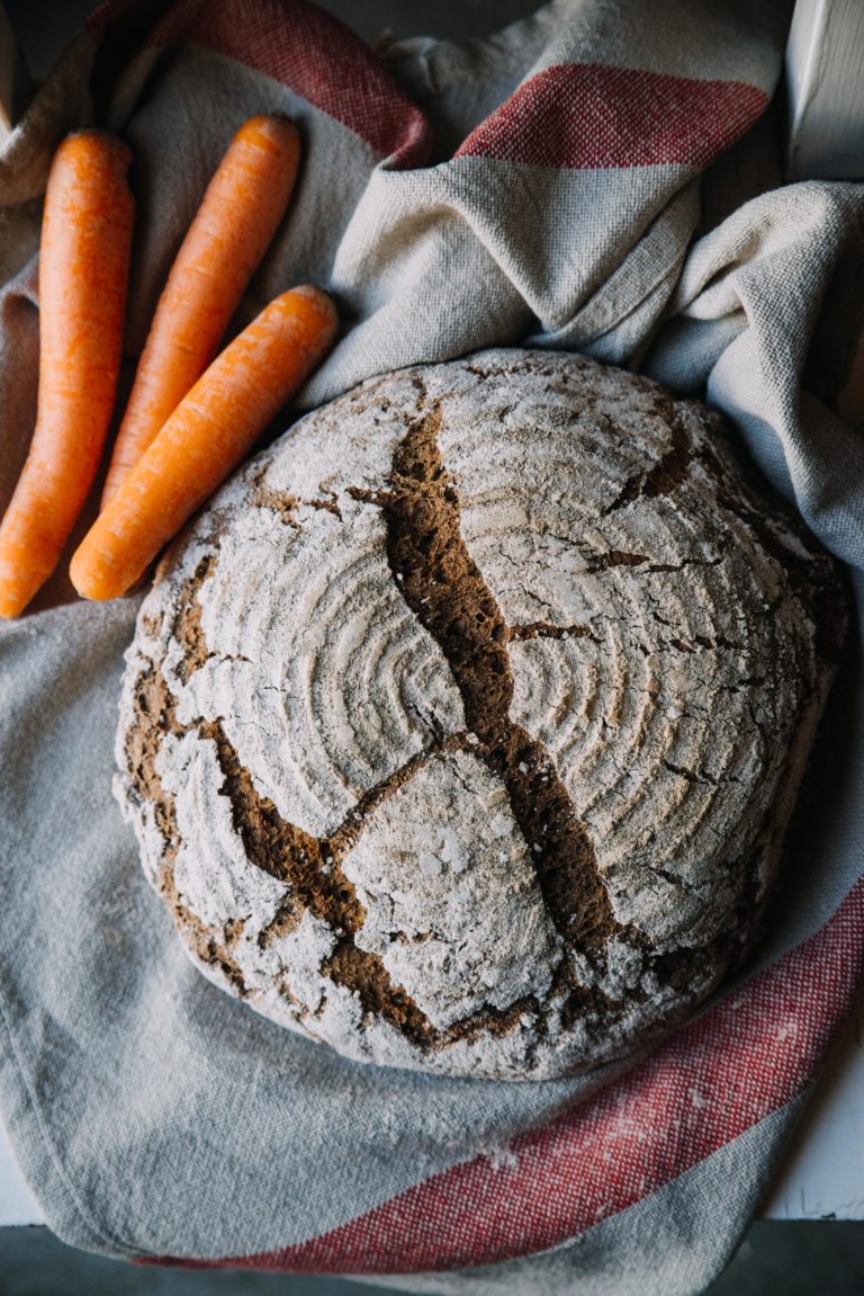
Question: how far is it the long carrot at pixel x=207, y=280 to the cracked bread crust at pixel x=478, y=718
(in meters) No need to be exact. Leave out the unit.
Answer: 0.20

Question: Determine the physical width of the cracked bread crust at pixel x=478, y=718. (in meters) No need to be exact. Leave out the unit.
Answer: 0.23

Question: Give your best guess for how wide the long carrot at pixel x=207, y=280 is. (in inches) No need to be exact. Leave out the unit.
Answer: 1

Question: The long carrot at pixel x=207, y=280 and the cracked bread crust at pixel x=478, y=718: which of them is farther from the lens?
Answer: long carrot

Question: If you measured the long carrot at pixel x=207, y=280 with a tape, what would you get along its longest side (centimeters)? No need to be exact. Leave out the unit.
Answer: 16

